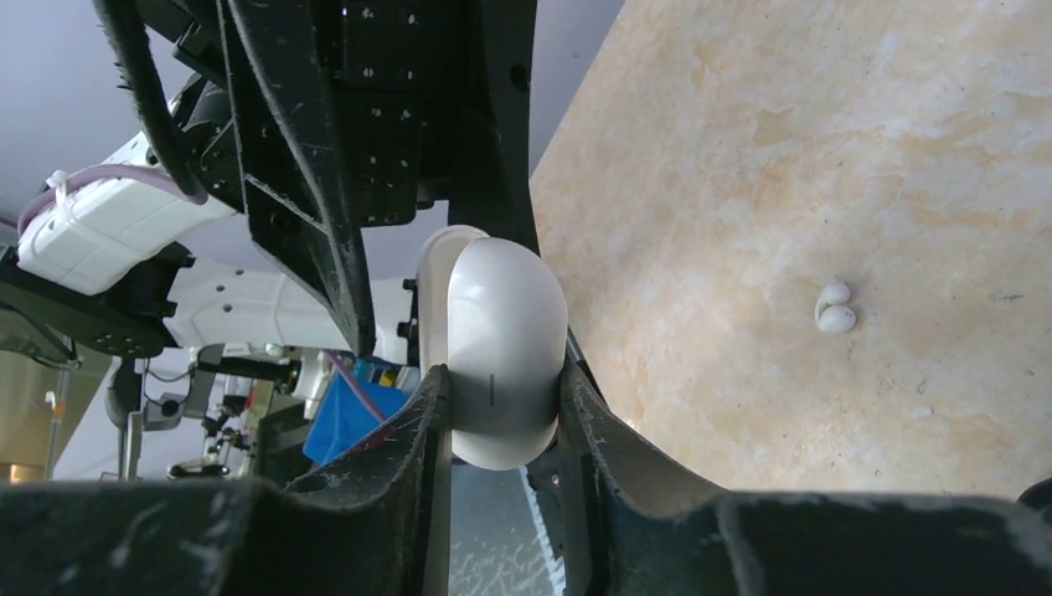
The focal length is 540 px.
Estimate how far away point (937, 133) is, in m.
0.276
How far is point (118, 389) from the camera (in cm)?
64.5
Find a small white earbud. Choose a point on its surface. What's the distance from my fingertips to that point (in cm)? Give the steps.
Where the fingertips would meet: at (511, 376), depth ≈ 14.9 cm
Small white earbud: at (834, 317), depth ≈ 28.6 cm
Ahead = object depth - fingertip depth = 28.6 - 14.9 = 13.7 cm
Right of the fingertips ≈ 16.9 cm
Down from the fingertips ≈ -1.2 cm
Straight-line distance = √(ahead² + right² + down²) = √(13.7² + 16.9² + (-1.2)²) = 21.8 cm
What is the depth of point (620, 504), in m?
0.060
